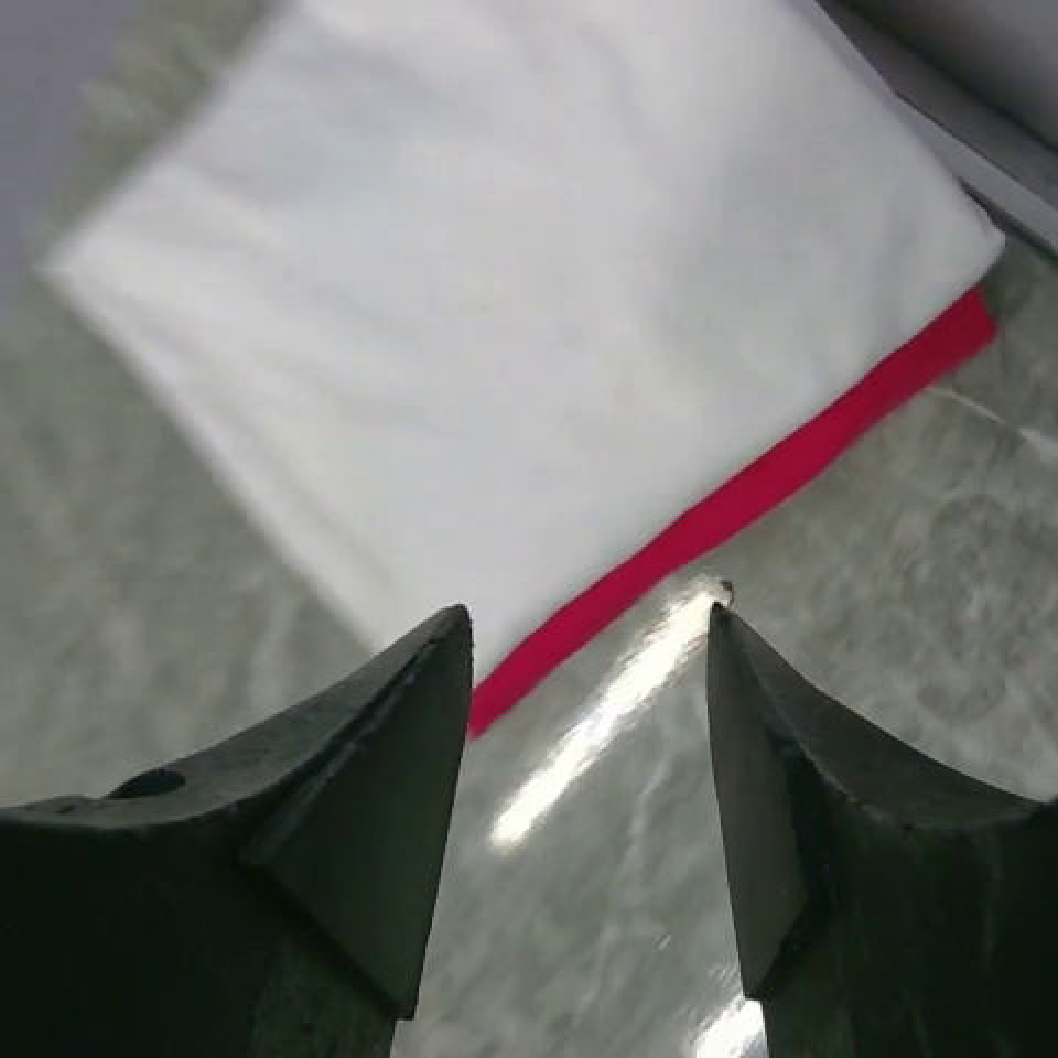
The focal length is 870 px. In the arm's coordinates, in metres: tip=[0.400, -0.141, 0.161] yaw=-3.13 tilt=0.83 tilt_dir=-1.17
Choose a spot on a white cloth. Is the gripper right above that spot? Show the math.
White cloth: at (479, 276)
Where the gripper would land: (782, 529)
Error right in the image ≈ -0.087 m
Error up in the image ≈ 0.081 m
Image right, in the arm's axes = (cos(yaw), sin(yaw)) = (cos(-3.13), sin(-3.13)) = (-1.000, -0.012)
Image up, in the arm's axes = (-sin(yaw), cos(yaw)) = (0.012, -1.000)
Move = error right × image right + error up × image up = -0.087 × (-1.000, -0.012) + 0.081 × (0.012, -1.000) = (0.088, -0.080) m
Target = tip + move = (0.400, -0.141) + (0.088, -0.080) = (0.488, -0.221) m
Length of the move = √(0.088² + (-0.080)²) = 0.119 m
Lined up (within 0.02 m)? 0.119 ≥ 0.02, so no
